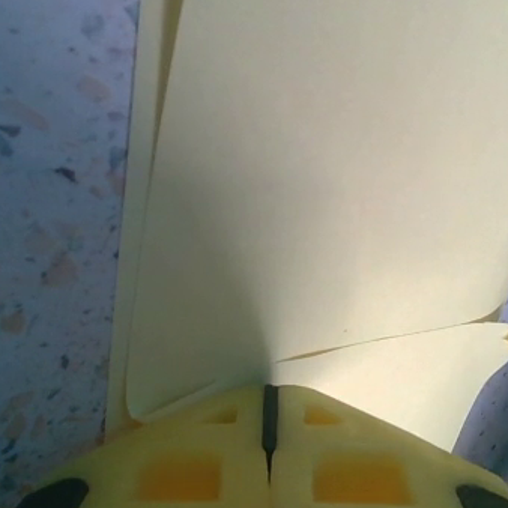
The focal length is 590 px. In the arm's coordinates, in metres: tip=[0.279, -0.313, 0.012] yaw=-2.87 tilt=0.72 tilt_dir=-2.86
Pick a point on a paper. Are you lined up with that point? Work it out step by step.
Paper: pixel (402, 15)
Going straight down, the gripper lands at: (259, 407)
Error right in the image ≈ 0.025 m
Error up in the image ≈ 0.060 m
Image right, in the arm's axes = (cos(yaw), sin(yaw)) = (cos(-2.87), sin(-2.87)) = (-0.963, -0.268)
Image up, in the arm's axes = (-sin(yaw), cos(yaw)) = (0.268, -0.963)
Move = error right * image right + error up * image up = 0.025 * (-0.963, -0.268) + 0.060 * (0.268, -0.963) = (-0.008, -0.064) m
New position = tip + move = (0.279, -0.313) + (-0.008, -0.064) = (0.271, -0.377) m
Length of the move = sqrt((-0.008)^2 + (-0.064)^2) = 0.064 m
Lined up (within 0.02 m)? 0.064 >= 0.02, so no
